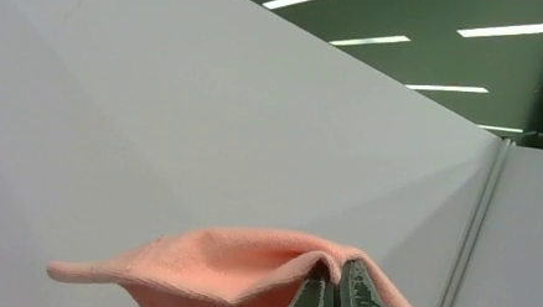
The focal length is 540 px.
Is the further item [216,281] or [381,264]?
[381,264]

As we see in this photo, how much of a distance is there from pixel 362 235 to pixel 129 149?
47.7 cm

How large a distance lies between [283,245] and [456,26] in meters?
1.880

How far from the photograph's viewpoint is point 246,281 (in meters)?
0.160

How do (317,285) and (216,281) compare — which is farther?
(216,281)

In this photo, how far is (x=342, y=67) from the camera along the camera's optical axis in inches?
39.17

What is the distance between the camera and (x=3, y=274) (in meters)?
0.806

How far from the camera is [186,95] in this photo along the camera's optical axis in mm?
881

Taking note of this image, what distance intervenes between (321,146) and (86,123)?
0.398m

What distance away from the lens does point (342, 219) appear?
1036mm

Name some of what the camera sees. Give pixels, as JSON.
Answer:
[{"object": "cloth", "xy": [221, 275]}]

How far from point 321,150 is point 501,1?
131.3 centimetres

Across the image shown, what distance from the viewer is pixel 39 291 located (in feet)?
2.716

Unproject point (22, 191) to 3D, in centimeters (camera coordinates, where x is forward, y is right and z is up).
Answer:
(80.4, -34.5, -5.6)

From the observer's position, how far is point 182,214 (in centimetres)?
90.1

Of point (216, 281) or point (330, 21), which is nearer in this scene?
point (216, 281)

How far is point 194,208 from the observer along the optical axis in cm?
90.8

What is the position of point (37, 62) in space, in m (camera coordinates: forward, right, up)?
(0.795, -0.314, 0.122)
